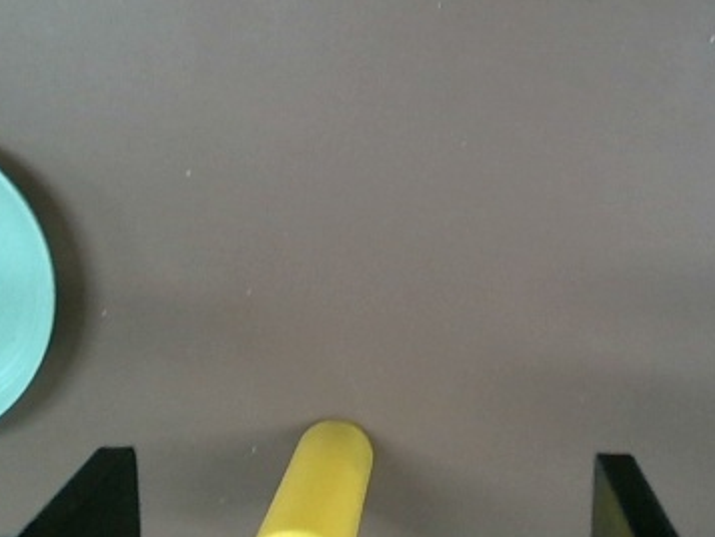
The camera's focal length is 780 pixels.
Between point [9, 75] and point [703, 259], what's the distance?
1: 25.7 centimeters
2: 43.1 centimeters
2
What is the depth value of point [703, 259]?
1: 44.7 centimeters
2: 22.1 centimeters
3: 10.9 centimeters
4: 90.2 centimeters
1
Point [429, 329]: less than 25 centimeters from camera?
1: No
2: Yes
1
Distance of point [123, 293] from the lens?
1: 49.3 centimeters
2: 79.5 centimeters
1
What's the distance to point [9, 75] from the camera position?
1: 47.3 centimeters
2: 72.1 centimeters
1
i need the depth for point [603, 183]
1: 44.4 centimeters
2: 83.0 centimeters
1
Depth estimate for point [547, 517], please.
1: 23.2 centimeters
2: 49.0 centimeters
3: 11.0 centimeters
2
